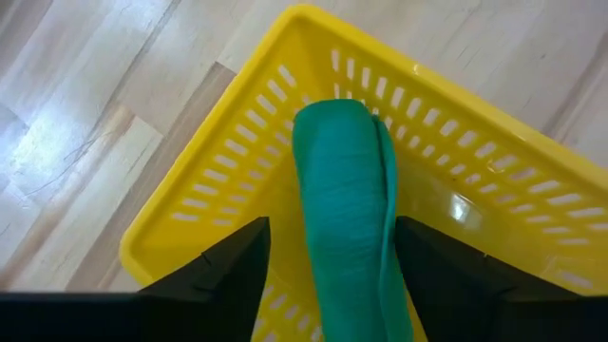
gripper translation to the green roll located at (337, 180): Right by 0.1 cm / up by 1.7 cm / forward by 0.2 cm
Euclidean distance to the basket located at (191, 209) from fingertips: 6.0 cm
